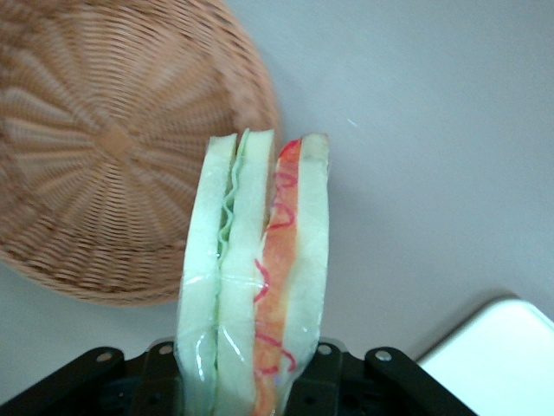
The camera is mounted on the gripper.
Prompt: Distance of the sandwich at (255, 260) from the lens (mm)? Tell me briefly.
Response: Close to 108 mm.

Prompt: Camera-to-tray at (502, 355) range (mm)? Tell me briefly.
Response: Approximately 381 mm.

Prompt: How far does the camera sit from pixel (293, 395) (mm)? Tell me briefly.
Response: Approximately 86 mm.

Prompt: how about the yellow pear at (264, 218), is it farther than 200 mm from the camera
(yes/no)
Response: I don't see any yellow pear in this image.

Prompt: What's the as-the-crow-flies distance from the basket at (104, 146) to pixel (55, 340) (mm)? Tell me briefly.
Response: Roughly 248 mm.

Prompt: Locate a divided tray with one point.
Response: I can't tell, because I don't see any divided tray.

